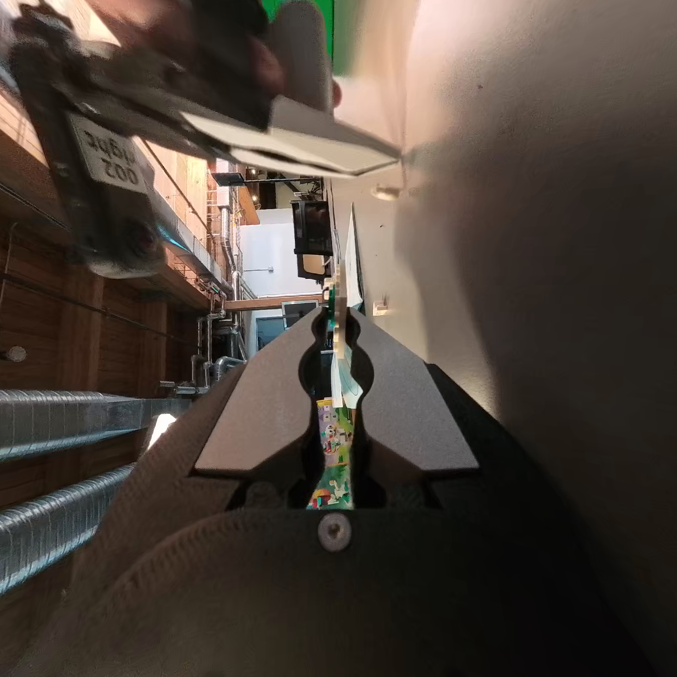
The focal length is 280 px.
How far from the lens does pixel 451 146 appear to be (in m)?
0.098

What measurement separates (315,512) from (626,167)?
0.078 metres

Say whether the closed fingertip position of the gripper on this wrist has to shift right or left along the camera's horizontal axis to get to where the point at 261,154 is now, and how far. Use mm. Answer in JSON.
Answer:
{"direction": "left", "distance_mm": 44}

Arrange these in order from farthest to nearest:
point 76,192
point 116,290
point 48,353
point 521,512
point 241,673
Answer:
point 116,290 → point 48,353 → point 76,192 → point 521,512 → point 241,673

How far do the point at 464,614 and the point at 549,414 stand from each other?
4.3 cm

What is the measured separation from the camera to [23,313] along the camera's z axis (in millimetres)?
2506

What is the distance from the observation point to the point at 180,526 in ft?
0.178

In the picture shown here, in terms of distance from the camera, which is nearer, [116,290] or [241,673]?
[241,673]

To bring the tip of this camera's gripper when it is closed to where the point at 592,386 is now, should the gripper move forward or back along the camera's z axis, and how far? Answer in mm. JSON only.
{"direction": "back", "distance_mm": 99}

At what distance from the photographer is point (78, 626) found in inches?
1.67

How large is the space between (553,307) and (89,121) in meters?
0.225

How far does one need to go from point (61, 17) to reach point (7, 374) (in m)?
3.435

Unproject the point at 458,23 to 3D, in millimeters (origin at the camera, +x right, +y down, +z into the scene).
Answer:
(37, -98, 88)

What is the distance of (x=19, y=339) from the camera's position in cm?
246.1

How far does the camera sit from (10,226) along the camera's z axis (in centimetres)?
246.2

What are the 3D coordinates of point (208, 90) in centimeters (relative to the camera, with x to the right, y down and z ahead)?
(-5.3, -10.0, 11.5)

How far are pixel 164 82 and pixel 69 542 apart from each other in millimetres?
3106

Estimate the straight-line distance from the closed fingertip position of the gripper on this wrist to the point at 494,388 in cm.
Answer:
8.8

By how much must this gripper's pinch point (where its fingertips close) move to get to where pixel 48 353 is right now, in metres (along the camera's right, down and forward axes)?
(-2.756, 0.157, 2.543)

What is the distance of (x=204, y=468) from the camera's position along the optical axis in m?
0.064

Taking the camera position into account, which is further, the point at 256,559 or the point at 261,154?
the point at 261,154

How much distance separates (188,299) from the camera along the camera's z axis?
4633 mm

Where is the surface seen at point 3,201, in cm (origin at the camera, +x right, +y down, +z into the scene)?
(-267.0, -109.4, 226.3)

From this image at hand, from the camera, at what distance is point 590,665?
37 mm

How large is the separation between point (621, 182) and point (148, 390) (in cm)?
475.8

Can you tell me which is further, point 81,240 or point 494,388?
point 81,240

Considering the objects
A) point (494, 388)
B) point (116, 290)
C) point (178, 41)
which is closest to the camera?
point (494, 388)
